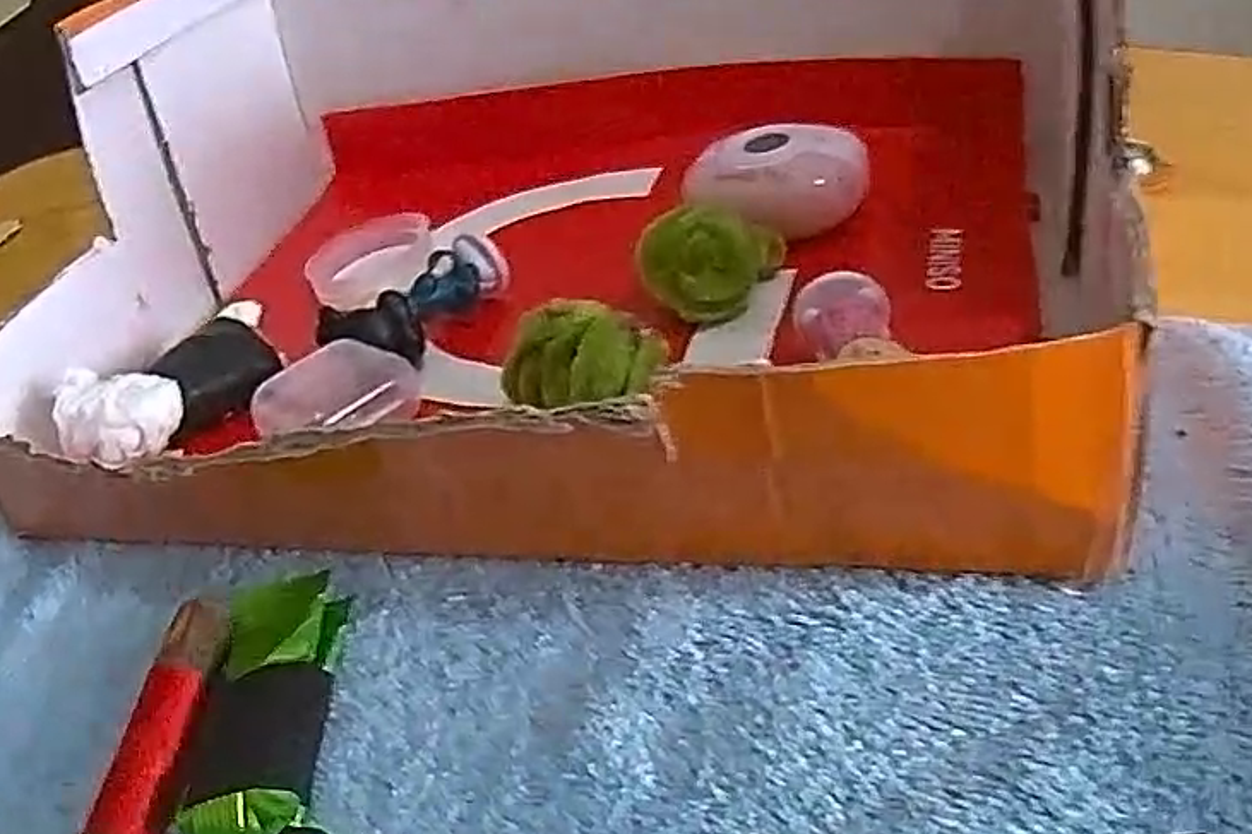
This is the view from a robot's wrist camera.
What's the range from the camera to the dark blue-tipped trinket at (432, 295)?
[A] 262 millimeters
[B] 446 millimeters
[A] 262 millimeters
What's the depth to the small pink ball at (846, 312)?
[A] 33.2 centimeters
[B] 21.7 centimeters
[B] 21.7 centimeters
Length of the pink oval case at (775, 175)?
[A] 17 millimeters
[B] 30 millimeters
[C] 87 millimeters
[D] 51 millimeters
[D] 51 millimeters
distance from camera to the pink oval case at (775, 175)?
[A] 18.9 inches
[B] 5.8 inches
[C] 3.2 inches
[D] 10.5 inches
[D] 10.5 inches
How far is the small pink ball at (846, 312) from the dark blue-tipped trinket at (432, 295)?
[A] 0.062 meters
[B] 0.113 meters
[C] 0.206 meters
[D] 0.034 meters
[B] 0.113 meters
